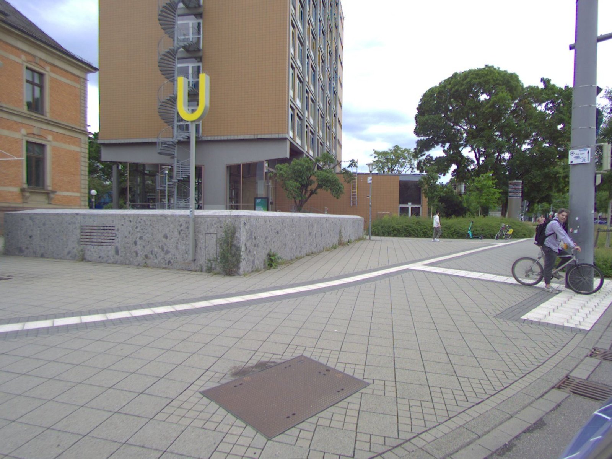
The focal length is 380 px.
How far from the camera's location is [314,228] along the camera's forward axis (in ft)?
44.1

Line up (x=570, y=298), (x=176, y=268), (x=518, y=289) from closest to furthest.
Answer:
(x=570, y=298) → (x=518, y=289) → (x=176, y=268)

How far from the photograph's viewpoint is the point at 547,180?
40.6 m

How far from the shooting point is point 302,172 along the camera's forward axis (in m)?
29.5

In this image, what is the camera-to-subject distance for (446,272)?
987cm

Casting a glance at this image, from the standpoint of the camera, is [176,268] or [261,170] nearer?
[176,268]

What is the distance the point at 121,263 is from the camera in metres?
9.66

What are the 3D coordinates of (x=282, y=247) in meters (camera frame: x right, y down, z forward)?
(-0.67, 0.48, 10.71)

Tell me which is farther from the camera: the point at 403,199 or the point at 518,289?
the point at 403,199

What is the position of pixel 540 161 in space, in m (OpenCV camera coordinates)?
(25.80, -7.22, 41.97)

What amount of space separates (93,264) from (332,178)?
2140cm

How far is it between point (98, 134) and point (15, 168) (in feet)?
48.7

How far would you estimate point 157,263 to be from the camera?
930cm

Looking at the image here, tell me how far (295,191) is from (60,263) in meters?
21.2

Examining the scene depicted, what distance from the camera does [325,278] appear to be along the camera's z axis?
8414 mm

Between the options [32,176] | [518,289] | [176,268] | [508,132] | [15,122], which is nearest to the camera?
[518,289]

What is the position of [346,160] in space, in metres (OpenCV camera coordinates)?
(3.32, -5.49, 31.24)

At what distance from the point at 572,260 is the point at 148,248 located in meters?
9.64

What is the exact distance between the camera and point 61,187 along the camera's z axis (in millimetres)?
23787

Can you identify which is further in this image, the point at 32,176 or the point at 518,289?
the point at 32,176

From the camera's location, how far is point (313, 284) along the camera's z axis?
7.68 metres

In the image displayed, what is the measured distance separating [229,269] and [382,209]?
89.6ft

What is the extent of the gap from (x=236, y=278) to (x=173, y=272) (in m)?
1.62
